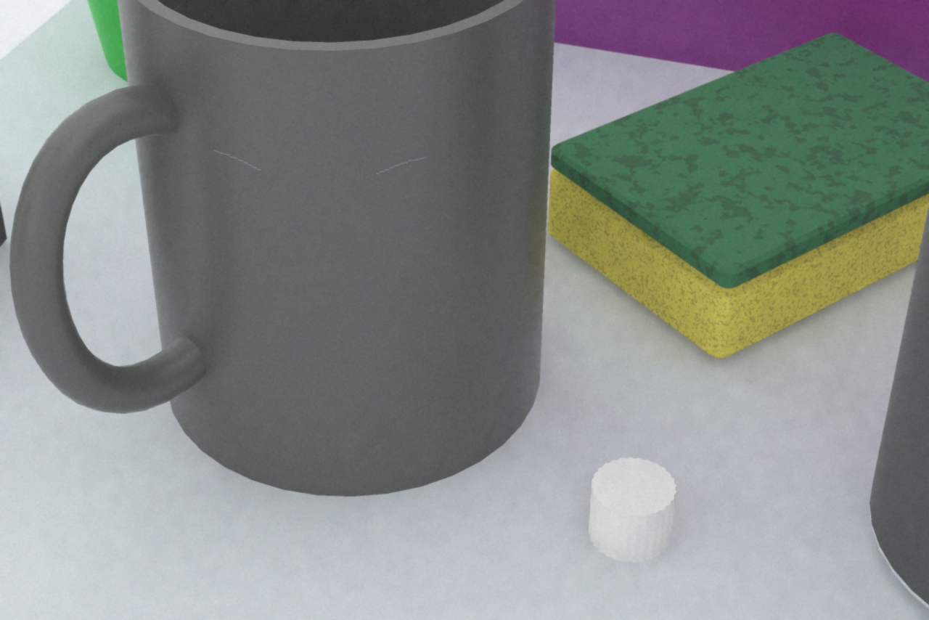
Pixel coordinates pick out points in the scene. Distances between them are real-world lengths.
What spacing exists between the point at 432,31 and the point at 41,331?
0.094 meters

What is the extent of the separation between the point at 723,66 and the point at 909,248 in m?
0.107

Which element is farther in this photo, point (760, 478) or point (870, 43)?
point (870, 43)

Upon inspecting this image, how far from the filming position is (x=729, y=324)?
0.410 m

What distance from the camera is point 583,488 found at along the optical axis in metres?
0.383

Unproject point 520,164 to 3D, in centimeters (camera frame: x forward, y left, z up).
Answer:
(35.2, -1.1, 2.9)

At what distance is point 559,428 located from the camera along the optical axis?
1.307ft

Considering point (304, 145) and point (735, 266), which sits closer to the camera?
point (304, 145)

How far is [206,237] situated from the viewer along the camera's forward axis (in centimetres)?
34.9

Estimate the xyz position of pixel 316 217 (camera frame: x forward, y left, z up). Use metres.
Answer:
(0.336, 0.028, 0.018)

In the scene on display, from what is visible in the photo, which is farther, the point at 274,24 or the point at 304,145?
the point at 274,24

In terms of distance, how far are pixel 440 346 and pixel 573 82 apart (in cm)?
17.8

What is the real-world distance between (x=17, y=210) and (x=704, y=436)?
0.526 feet

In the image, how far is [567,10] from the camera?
0.530 meters

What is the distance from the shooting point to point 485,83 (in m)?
0.331

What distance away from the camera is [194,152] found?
1.106 ft

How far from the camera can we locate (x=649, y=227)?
16.43 inches

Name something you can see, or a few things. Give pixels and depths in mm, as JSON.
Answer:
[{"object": "mug", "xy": [317, 232], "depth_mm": 338}, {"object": "cap", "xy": [631, 510], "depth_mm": 359}]
